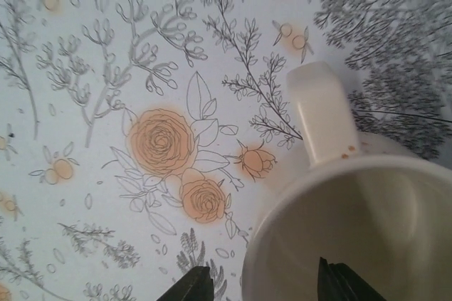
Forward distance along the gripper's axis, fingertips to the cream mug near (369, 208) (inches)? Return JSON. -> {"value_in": 2.8}
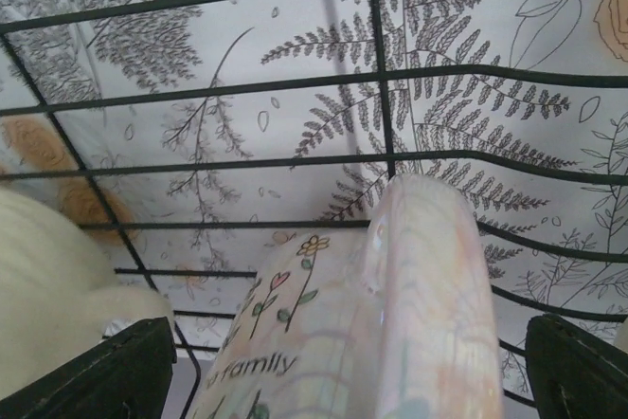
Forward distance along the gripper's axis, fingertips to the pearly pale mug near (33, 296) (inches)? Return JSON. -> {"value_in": 1.7}
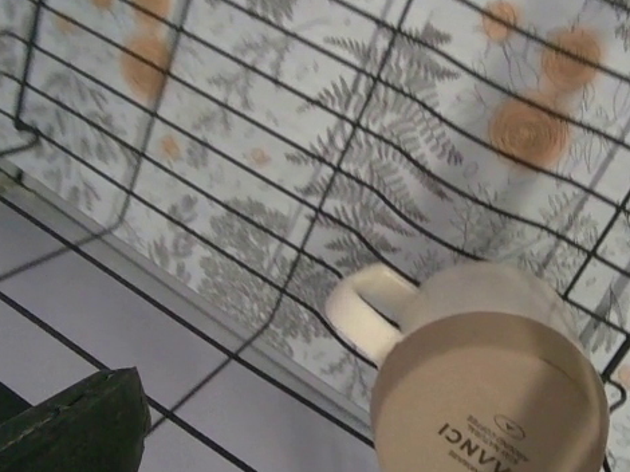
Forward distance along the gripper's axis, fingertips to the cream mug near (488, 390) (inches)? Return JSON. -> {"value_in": 3.4}
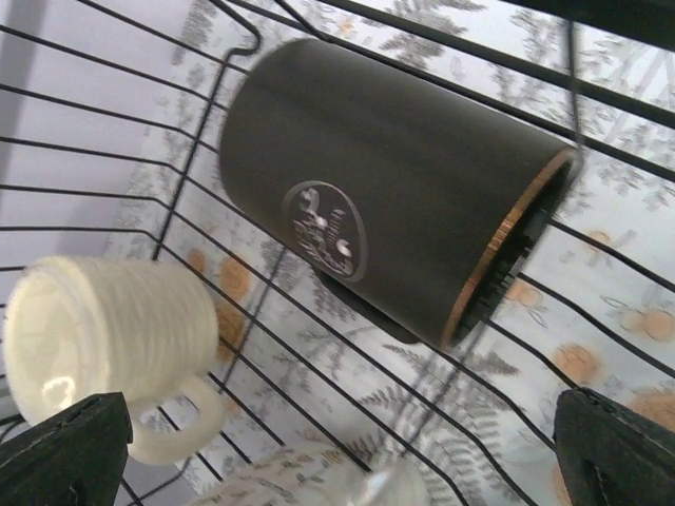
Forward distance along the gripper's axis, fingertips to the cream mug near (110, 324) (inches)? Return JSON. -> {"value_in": 4.6}
